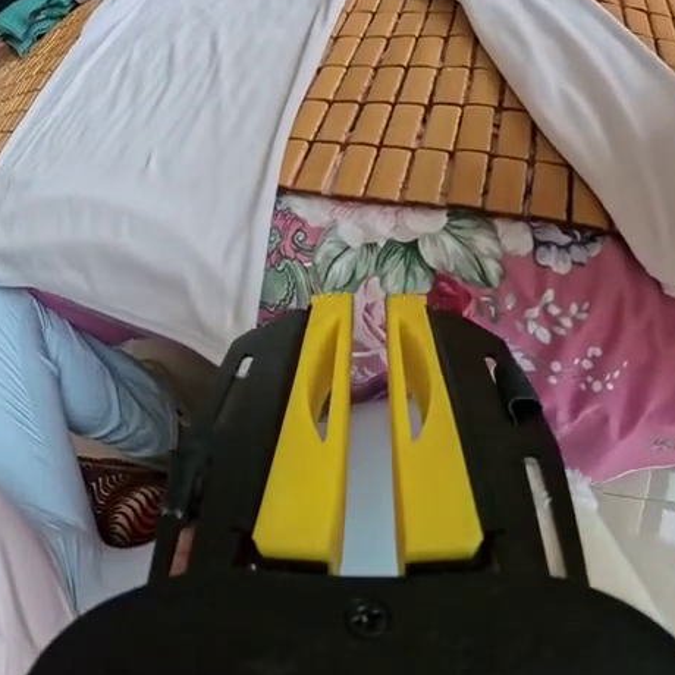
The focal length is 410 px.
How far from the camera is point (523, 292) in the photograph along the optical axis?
0.747 feet

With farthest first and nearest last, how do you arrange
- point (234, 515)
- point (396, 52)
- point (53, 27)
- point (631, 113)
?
point (53, 27) → point (396, 52) → point (631, 113) → point (234, 515)

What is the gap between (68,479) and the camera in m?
0.496

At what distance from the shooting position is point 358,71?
0.308 metres

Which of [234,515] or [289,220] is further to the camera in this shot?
[289,220]

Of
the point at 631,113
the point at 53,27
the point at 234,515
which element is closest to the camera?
the point at 234,515

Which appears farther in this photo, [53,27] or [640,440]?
[53,27]

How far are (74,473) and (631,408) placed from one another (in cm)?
65.2

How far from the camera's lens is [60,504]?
45.8 cm

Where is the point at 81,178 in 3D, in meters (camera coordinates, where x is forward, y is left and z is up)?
(0.378, 0.280, 0.163)

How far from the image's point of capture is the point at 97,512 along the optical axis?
22.00 inches

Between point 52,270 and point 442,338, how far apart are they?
0.464 meters

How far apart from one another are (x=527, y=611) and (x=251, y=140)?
0.346 m

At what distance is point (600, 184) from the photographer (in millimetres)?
216

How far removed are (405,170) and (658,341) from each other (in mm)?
198

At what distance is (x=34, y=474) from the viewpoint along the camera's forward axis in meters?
0.449

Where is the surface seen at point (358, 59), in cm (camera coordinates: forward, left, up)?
(31.3, -1.5, 24.5)

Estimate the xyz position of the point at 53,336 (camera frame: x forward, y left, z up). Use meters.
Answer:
(0.587, 0.462, -0.008)

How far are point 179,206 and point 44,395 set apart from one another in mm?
420

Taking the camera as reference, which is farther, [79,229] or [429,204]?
[79,229]

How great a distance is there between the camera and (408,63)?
0.298m

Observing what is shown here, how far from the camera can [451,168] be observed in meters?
0.260

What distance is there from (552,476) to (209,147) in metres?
0.355
